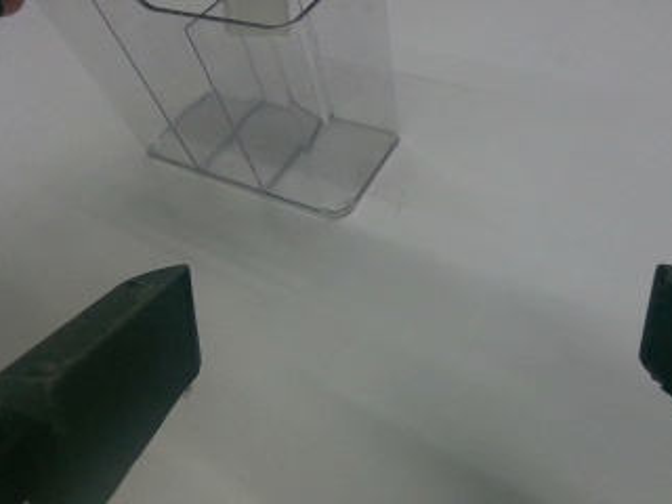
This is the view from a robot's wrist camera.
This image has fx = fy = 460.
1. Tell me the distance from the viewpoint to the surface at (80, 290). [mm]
211
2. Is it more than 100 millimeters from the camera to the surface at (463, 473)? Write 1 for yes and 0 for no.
1
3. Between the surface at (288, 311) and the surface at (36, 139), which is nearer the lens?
surface at (288, 311)
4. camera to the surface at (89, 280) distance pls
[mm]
213
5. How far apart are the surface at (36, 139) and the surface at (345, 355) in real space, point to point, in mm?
252
